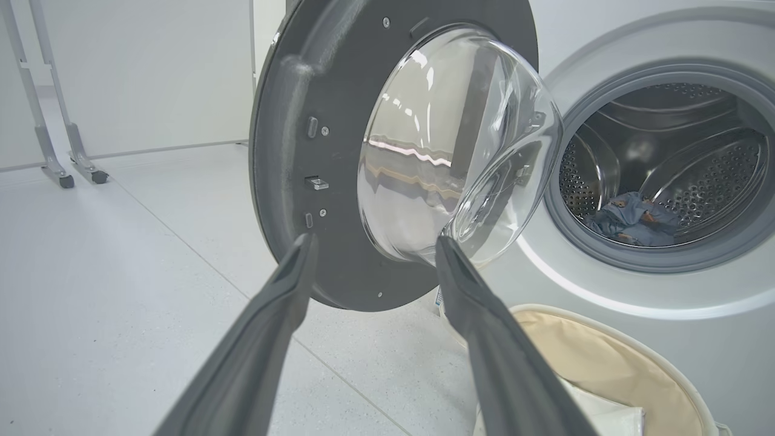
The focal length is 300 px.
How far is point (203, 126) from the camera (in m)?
1.70
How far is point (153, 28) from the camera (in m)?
1.34
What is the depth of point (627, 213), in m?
0.58
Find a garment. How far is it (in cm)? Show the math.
Location: (633, 221)
Edge pixels: (601, 208), (675, 231)
Size in the image = √((675 - 601)² + (231 - 208)²) = 77 px
Real size ≈ 14.8 cm
Depth = focal length · real size / size in the image = 300 · 14.8 / 77 = 57.7 cm
